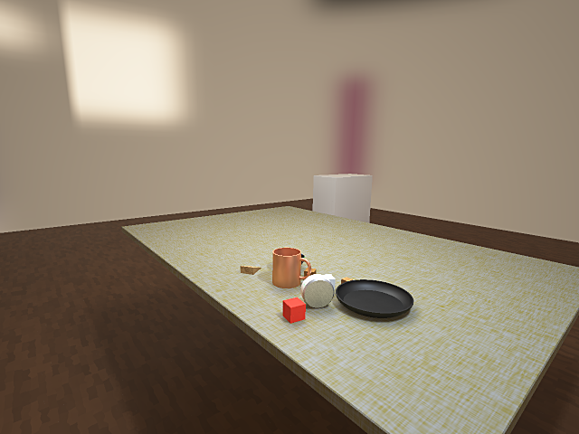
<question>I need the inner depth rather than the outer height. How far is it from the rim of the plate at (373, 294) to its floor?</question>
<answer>1 in</answer>
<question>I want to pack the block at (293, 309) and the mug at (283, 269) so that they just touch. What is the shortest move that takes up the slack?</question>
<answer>6 in</answer>
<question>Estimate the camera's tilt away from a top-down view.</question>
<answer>79 deg</answer>
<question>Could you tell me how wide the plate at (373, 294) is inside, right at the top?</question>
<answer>8 in</answer>
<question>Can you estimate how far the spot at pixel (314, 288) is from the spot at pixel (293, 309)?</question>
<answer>3 in</answer>
